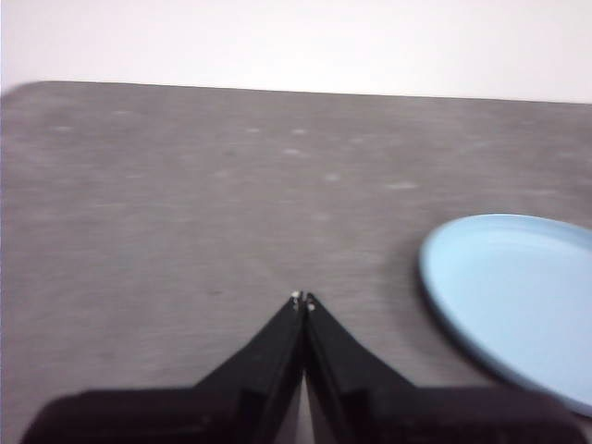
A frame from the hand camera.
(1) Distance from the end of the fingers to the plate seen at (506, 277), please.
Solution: 264 millimeters.
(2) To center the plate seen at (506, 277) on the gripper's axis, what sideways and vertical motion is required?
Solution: 163 millimeters to the right / 89 millimeters down.
